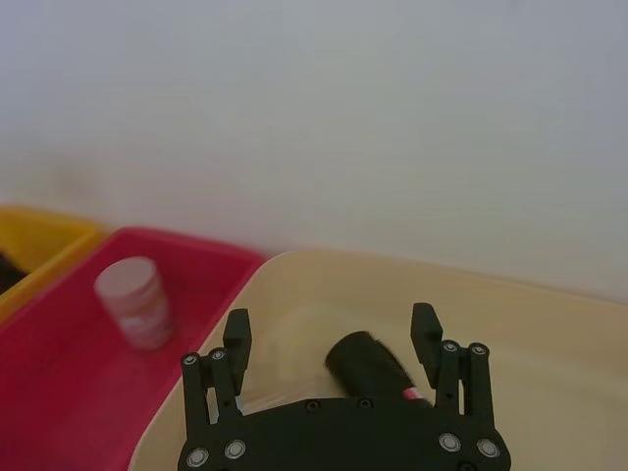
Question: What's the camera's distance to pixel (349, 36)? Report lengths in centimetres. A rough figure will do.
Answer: 24cm.

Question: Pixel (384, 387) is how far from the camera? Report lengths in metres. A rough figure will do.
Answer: 0.30m.

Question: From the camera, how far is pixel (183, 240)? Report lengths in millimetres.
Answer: 402mm.

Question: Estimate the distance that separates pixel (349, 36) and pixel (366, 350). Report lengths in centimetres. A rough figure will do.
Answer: 24cm.

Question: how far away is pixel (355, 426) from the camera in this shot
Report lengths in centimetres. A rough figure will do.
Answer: 11cm.

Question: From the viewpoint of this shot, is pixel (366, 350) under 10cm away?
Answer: No.

